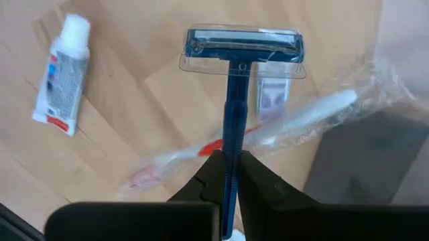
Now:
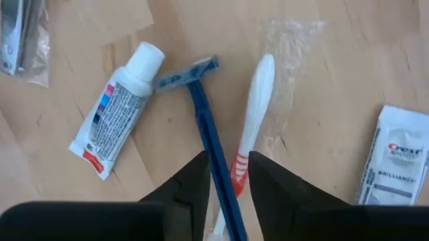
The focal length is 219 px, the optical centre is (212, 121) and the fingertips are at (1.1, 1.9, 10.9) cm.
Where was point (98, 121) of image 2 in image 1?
[51, 89]
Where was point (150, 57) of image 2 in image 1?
[79, 25]
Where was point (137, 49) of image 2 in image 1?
[65, 21]
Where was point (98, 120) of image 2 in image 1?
[51, 88]
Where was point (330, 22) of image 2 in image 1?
out of view
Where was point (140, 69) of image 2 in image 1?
[74, 37]
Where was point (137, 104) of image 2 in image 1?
[80, 68]
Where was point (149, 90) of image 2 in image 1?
[88, 54]
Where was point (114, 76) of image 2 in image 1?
[54, 47]
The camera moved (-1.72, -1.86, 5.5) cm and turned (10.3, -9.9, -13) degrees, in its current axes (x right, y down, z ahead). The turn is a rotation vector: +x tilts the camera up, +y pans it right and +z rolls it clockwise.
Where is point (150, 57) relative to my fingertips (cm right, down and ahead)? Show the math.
Match in image 1: (79, 25)
Lens distortion: small
With the camera's turn undone = (79, 25) rotated by (-10.3, 9.9, 13) degrees = (149, 54)
Parallax in y = 54 − 57 = -3 px, too small to triangulate
Depth ≈ 12.7 cm
Right of the camera = (x − centre x) × depth / focal length = (150 − 212) × 12.7 / 219 = -3.6 cm
Down from the camera = (y − centre y) × depth / focal length = (57 − 121) × 12.7 / 219 = -3.7 cm
From the fingertips = (right, down, depth) − fingertips = (-3.6, -3.7, 12.7) − (1.1, 1.9, 10.9) = (-4.7, -5.6, 1.8) cm
Between the fingers? no
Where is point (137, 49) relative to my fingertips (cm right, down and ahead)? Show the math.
Match in image 1: (65, 21)
Lens distortion: small
With the camera's turn undone = (65, 21) rotated by (-10.3, 9.9, 13) degrees = (140, 50)
Parallax in x = 140 − 137 = 3 px, too small to triangulate
Depth ≈ 12.8 cm
Right of the camera = (x − centre x) × depth / focal length = (137 − 212) × 12.8 / 219 = -4.4 cm
Down from the camera = (y − centre y) × depth / focal length = (49 − 121) × 12.8 / 219 = -4.2 cm
From the fingertips = (right, down, depth) − fingertips = (-4.4, -4.2, 12.8) − (1.1, 1.9, 10.9) = (-5.5, -6.1, 1.9) cm
Between the fingers? no
